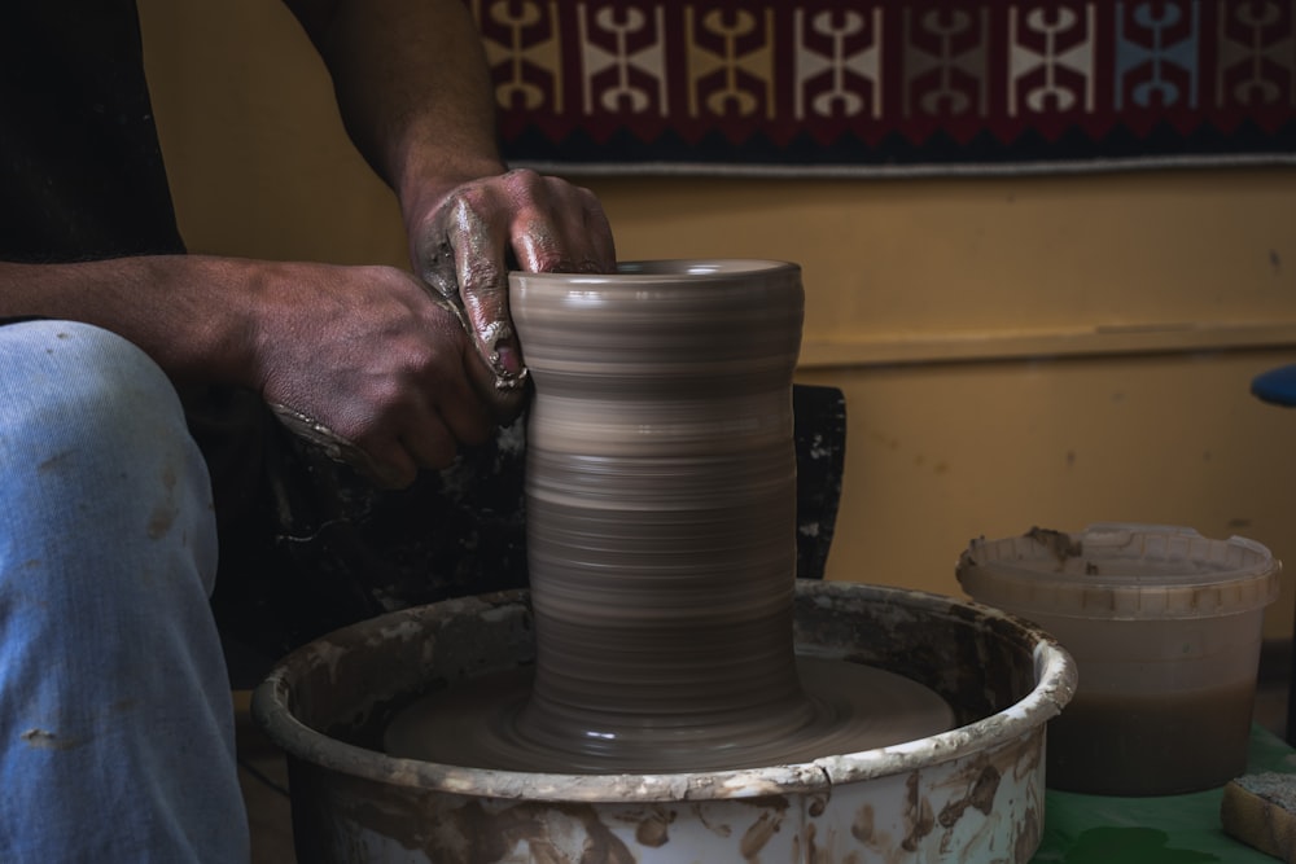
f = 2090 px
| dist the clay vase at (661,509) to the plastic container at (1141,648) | 12.7 in. |
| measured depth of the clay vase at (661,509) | 36.3 in. |
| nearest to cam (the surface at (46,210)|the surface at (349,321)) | The surface at (349,321). |
